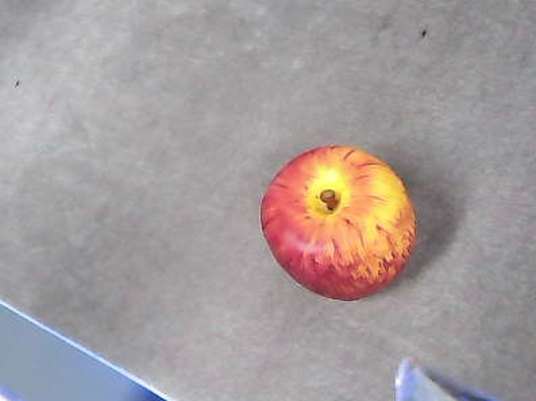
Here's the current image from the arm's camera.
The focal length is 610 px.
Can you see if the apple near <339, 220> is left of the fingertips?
No

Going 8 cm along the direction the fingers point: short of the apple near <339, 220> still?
Yes

